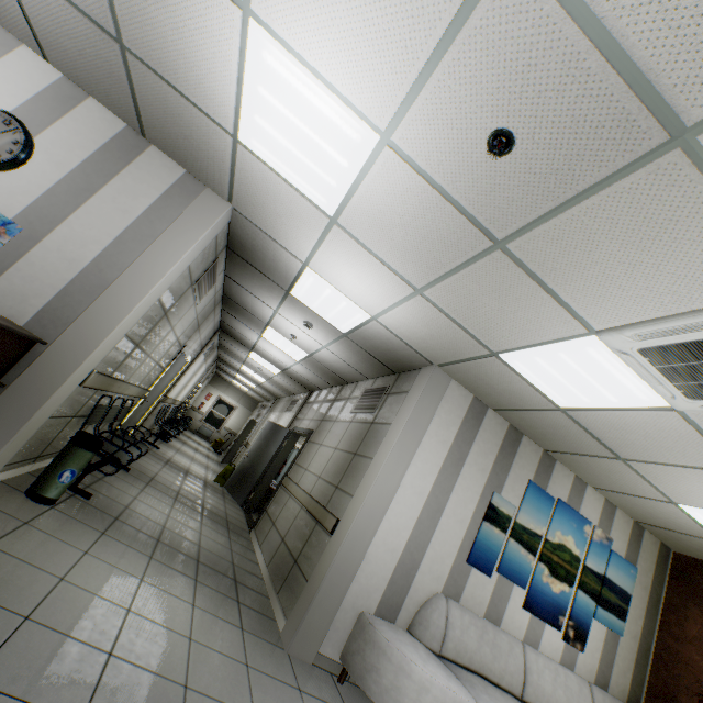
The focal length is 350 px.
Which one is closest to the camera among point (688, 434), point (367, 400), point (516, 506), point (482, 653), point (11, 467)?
point (688, 434)

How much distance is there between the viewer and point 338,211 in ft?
9.66

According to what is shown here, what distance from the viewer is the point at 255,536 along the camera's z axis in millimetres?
6086

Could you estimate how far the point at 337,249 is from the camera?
340 cm

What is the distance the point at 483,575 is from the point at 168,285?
15.9 feet

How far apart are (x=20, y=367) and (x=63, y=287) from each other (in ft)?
2.47

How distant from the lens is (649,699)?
4727mm

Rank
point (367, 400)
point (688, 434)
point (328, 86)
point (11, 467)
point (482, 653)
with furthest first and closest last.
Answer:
point (367, 400)
point (482, 653)
point (11, 467)
point (688, 434)
point (328, 86)

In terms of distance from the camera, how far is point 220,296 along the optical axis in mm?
6547

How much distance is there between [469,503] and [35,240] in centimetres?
521

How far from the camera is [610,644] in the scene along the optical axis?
185 inches

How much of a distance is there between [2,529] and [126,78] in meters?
3.64

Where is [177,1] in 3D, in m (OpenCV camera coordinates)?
(-1.04, -2.10, 2.11)

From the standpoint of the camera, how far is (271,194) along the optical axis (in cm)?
322

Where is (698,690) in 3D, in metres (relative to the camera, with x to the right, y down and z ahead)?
(4.38, 4.28, 4.44)

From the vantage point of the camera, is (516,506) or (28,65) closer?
(28,65)

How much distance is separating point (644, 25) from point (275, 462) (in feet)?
28.2

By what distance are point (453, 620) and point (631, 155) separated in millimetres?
4315

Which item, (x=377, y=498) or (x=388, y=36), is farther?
(x=377, y=498)

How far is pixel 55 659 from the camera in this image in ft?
5.98

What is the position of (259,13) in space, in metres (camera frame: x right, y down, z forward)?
(-0.50, -1.84, 1.91)

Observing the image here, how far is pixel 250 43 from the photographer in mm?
2084
